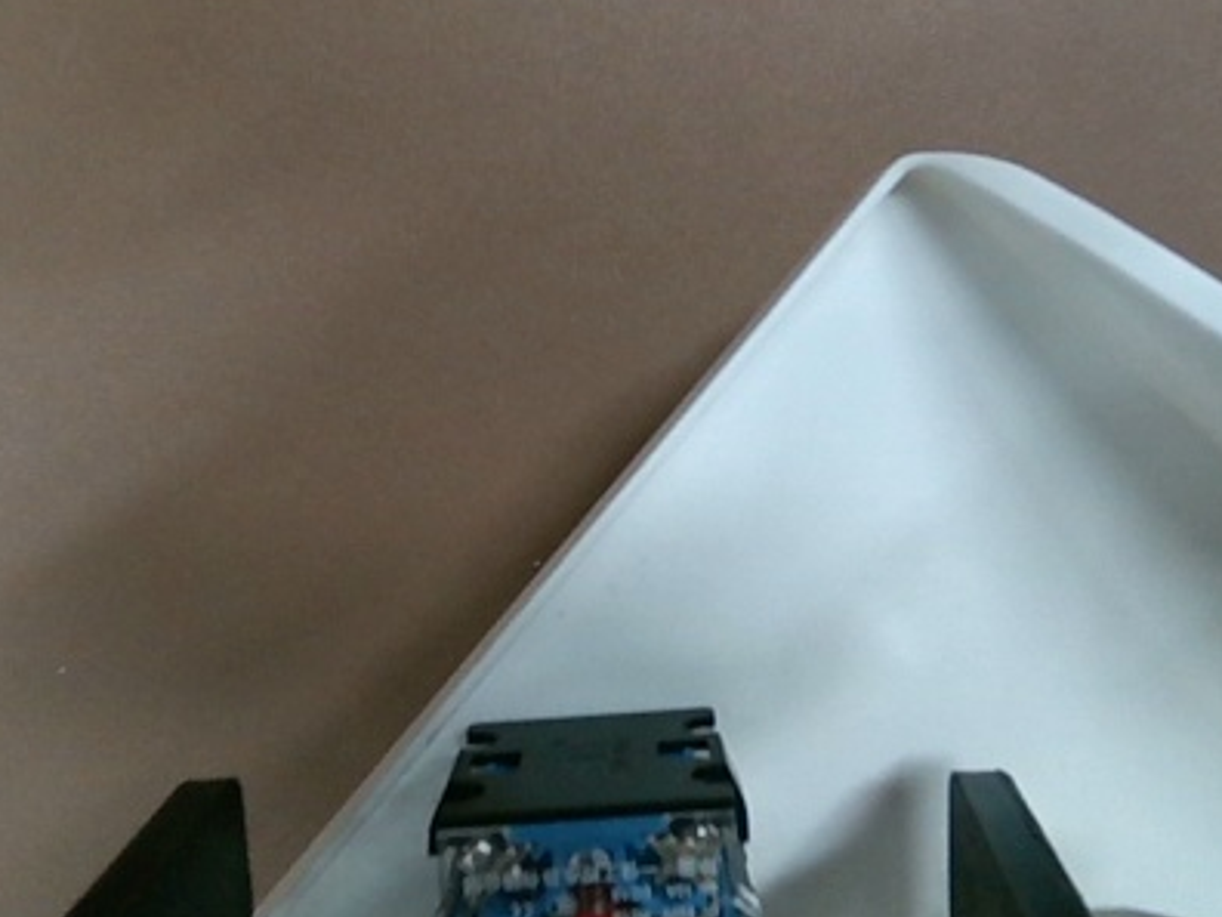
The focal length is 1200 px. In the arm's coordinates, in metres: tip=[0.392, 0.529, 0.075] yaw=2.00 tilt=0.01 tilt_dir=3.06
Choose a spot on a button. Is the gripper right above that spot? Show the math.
Button: pixel (597, 869)
Where the gripper would land: (598, 794)
Gap right in the picture ≈ 0.002 m
Gap up in the picture ≈ 0.008 m (measured parallel to the ground, though from here the point appears below the landing spot)
Picture right, in the arm's axes = (cos(yaw), sin(yaw)) = (cos(2.00), sin(2.00)) = (-0.416, 0.909)
Picture up, in the arm's axes = (-sin(yaw), cos(yaw)) = (-0.909, -0.416)
Move = gap right * picture right + gap up * picture up = 0.002 * (-0.416, 0.909) + 0.008 * (-0.909, -0.416) = (-0.008, -0.002) m
New position = tip + move = (0.392, 0.529) + (-0.008, -0.002) = (0.384, 0.527) m
Distance to move = sqrt((-0.008)^2 + (-0.002)^2) = 0.008 m
Lined up (within 0.02 m)? 0.008 < 0.02, so yes
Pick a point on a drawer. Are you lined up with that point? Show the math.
Drawer: pixel (1164, 634)
Where the gripper would land: (598, 794)
Gap right in the picture ≈ 0.083 m
Gap up in the picture ≈ 0.017 m
Picture right, in the arm's axes = (cos(yaw), sin(yaw)) = (cos(2.00), sin(2.00)) = (-0.416, 0.909)
Picture up, in the arm's axes = (-sin(yaw), cos(yaw)) = (-0.909, -0.416)
Move = gap right * picture right + gap up * picture up = 0.083 * (-0.416, 0.909) + 0.017 * (-0.909, -0.416) = (-0.050, 0.068) m
New position = tip + move = (0.392, 0.529) + (-0.050, 0.068) = (0.342, 0.597) m
Distance to move = sqrt((-0.050)^2 + 0.068^2) = 0.084 m
Lined up (within 0.02 m)? 0.084 >= 0.02, so no
